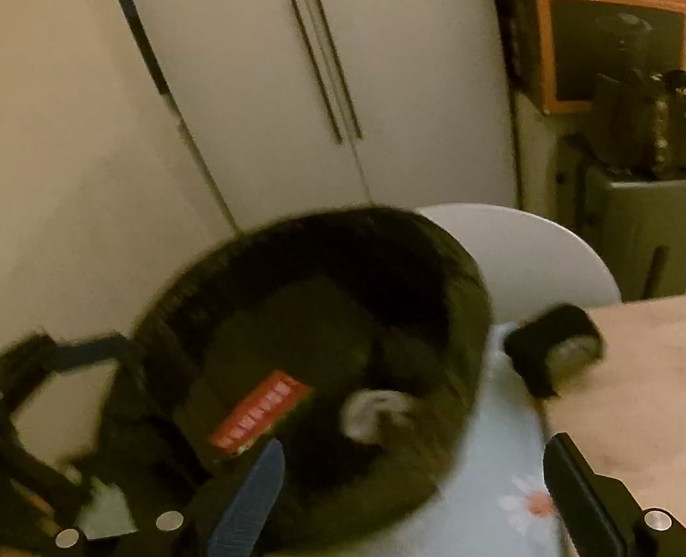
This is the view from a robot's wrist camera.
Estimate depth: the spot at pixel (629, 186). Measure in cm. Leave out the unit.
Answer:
65.3
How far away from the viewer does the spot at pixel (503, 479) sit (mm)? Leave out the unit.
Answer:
277
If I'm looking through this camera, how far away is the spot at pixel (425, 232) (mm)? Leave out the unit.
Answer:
233
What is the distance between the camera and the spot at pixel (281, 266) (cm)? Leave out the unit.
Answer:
34.4
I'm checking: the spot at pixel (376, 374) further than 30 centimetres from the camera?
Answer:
Yes
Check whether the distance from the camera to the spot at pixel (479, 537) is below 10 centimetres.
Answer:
No
